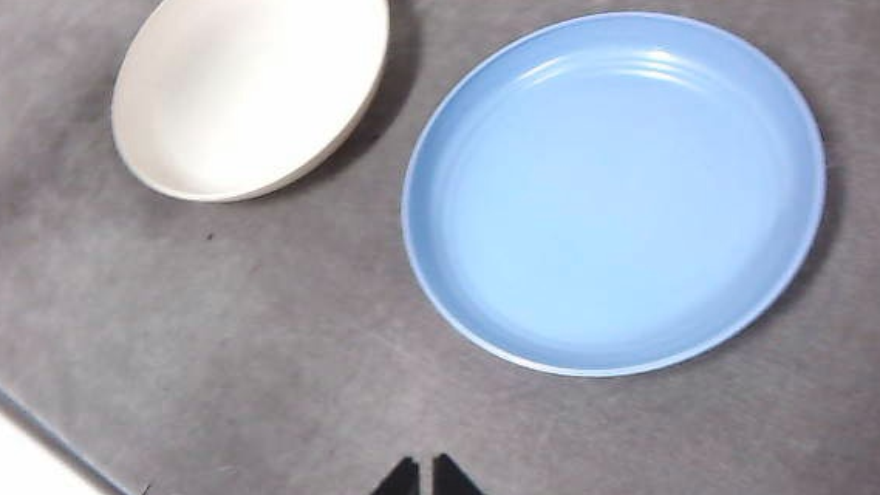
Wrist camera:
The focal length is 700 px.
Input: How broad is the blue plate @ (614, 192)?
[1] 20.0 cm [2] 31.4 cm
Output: [1] 20.0 cm
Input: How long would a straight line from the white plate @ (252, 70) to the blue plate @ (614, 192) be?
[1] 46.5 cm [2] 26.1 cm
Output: [2] 26.1 cm
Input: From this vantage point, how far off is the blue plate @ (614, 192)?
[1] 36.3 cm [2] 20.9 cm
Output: [1] 36.3 cm
